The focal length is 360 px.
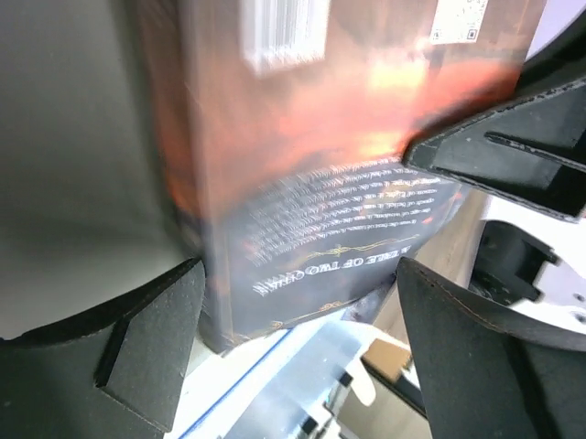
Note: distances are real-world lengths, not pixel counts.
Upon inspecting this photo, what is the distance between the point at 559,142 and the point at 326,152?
3.96 inches

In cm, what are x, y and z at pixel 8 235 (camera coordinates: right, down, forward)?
(-7.9, 0.4, 9.7)

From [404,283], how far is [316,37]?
0.10m

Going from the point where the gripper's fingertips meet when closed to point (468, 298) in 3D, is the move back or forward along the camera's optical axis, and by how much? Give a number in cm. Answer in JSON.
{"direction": "back", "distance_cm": 5.2}

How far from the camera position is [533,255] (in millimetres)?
345

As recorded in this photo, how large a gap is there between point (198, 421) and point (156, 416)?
0.21 meters

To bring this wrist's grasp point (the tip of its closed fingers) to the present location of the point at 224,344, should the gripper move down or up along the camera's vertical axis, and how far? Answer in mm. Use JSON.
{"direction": "down", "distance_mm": 47}

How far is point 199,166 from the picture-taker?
0.12 meters

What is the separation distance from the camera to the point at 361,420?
3693 millimetres

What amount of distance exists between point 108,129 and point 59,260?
45 mm

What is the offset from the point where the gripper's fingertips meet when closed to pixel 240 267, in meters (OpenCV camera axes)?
(-0.027, 0.002, 0.011)

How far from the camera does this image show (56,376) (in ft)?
0.20

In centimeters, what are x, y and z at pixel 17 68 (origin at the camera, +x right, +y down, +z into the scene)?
(-6.3, -3.4, 8.0)

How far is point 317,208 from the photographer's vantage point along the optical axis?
16.6 cm

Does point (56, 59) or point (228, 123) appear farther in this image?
point (228, 123)

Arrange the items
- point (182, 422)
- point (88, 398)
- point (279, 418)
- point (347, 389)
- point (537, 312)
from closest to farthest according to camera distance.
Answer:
point (88, 398) → point (182, 422) → point (537, 312) → point (279, 418) → point (347, 389)

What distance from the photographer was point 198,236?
5.72 inches

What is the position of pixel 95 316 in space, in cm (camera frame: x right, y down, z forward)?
(-4.9, 2.4, 8.6)

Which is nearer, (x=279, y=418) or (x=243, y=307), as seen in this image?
(x=243, y=307)

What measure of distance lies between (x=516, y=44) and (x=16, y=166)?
181mm

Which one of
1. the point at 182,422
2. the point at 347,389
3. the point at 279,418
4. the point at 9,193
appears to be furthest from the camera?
the point at 347,389

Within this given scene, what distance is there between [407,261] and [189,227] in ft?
0.29

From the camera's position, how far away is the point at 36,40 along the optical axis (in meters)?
0.08

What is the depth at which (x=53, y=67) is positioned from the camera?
85 millimetres

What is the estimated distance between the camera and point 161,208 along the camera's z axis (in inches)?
5.33

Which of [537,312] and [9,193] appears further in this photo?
[537,312]

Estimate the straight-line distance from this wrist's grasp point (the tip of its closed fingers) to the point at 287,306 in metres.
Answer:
0.05
